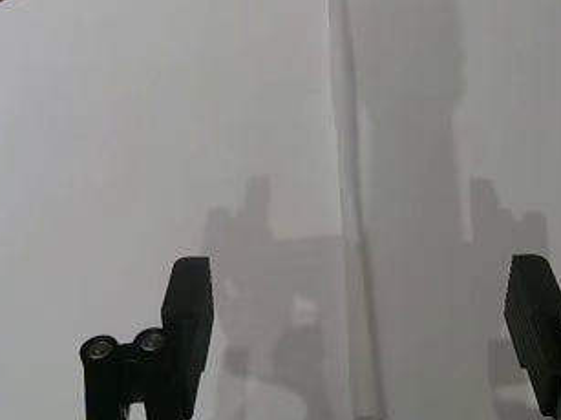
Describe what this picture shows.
Two black gripper fingers reach over a plain pale surface where a long, thin white object lies among grey shadows.
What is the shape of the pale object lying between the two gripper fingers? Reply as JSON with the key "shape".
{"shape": "long, thin and nearly straight"}
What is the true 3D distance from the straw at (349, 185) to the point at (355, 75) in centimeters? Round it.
Around 6 cm.
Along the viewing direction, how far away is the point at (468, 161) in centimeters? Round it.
Around 26 cm.
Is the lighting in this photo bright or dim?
The lighting is rather dim, with soft grey shadows across the surface.
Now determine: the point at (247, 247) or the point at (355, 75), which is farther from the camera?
The point at (355, 75).
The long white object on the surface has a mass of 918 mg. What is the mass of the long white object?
918 mg
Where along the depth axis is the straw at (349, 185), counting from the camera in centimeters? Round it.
Around 26 cm.
